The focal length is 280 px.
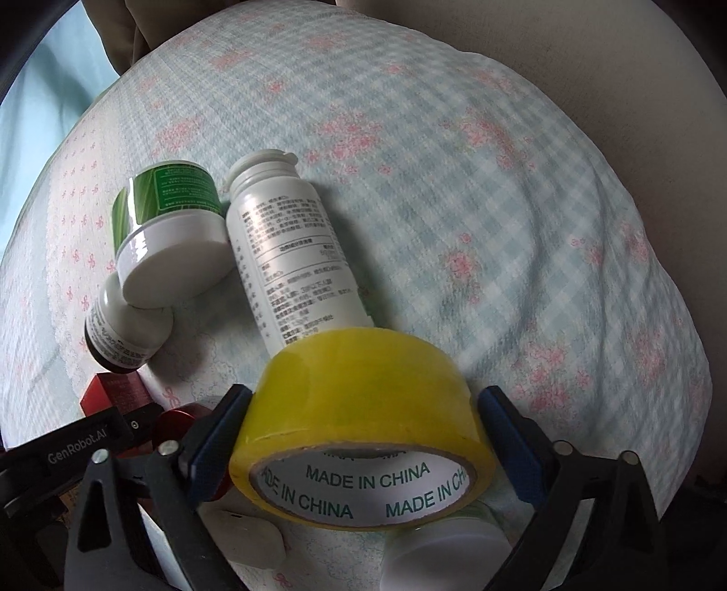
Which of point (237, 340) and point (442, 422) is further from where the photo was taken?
point (237, 340)

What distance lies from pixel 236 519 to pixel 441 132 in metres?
0.29

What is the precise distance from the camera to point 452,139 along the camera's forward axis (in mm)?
151

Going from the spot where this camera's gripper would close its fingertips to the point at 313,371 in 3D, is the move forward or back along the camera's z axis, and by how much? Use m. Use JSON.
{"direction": "back", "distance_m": 0.048}

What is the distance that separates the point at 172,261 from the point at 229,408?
0.244 ft

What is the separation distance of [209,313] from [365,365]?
0.385ft

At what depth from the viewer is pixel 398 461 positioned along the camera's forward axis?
11.8cm

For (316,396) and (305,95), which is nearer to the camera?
(316,396)

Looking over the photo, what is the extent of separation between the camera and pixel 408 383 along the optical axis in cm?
7.8

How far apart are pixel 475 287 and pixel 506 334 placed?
0.03 meters

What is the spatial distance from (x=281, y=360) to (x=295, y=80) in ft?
0.73

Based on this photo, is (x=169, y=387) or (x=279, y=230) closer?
(x=279, y=230)

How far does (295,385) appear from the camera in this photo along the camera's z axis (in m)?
0.08

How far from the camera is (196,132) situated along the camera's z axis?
0.545 ft

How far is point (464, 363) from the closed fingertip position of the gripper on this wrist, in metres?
0.05

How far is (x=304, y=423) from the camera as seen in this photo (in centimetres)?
6.5

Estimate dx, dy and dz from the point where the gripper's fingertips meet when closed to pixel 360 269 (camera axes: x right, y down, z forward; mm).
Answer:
(-2, -58, 16)

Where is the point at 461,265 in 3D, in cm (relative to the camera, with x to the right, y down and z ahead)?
(5.3, -2.4, 14.2)

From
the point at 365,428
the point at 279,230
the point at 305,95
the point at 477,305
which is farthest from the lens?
the point at 305,95

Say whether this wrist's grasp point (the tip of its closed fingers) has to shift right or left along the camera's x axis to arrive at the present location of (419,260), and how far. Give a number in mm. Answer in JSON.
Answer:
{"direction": "right", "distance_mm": 29}

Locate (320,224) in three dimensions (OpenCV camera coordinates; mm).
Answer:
(-19, -38, 117)

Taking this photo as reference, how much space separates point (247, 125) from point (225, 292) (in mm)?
129

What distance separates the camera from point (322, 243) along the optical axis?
115mm

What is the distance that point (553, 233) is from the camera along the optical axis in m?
0.14

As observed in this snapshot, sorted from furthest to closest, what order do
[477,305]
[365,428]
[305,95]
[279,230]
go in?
[305,95]
[477,305]
[279,230]
[365,428]

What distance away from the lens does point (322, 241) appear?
0.12m

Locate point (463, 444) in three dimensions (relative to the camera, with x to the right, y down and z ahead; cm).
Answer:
(2.8, 3.7, 6.8)
